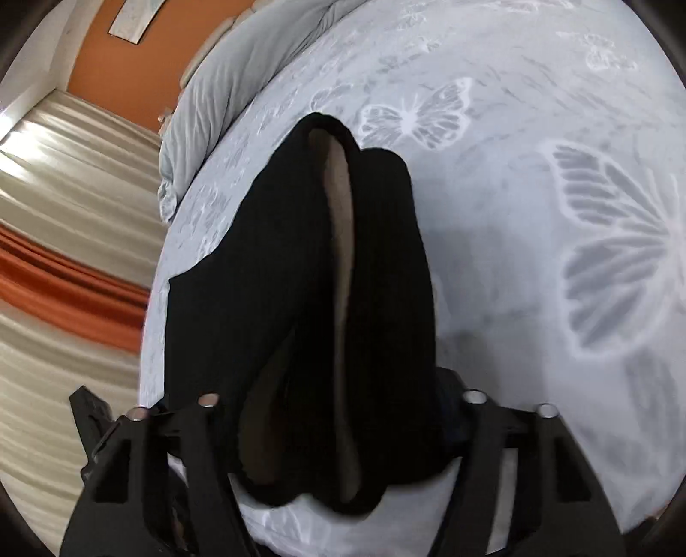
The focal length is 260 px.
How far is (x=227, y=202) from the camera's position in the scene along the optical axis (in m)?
0.42

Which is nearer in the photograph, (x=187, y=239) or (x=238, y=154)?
(x=238, y=154)

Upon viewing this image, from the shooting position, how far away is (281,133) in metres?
0.36

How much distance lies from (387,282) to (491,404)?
6.2 centimetres

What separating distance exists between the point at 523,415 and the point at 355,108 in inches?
11.37

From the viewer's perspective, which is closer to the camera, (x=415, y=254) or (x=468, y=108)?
(x=415, y=254)

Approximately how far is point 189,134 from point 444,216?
1.07 metres

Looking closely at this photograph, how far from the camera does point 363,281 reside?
10.5cm

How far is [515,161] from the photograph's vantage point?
0.11m

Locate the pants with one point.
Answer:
(291, 300)

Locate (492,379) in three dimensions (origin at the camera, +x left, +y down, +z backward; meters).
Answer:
(-0.063, 0.043, -0.091)

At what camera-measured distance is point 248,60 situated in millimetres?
629

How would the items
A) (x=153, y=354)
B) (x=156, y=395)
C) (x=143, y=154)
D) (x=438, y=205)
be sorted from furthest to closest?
(x=143, y=154) → (x=153, y=354) → (x=156, y=395) → (x=438, y=205)

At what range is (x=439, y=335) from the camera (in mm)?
115

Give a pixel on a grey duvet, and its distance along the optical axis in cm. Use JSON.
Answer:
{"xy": [240, 73], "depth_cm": 65.9}

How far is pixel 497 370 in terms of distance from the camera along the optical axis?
9.1 centimetres

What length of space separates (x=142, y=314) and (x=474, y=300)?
5.758 ft

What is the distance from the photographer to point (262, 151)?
0.39 m

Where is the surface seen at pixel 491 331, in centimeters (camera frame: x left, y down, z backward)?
(-6.5, 2.3, -9.9)
